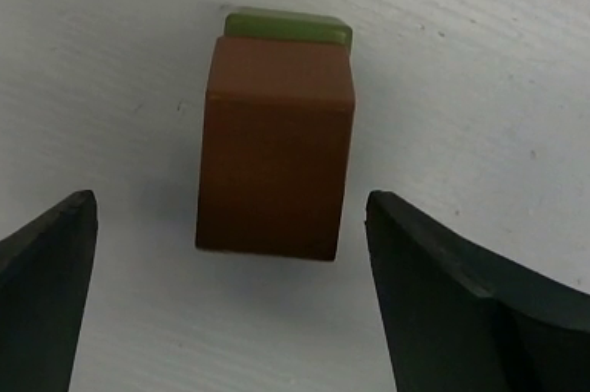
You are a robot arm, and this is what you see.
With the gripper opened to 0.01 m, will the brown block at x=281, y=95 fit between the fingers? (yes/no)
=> No.
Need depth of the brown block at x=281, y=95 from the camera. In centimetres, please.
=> 11.7
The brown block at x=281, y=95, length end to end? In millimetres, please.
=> 46
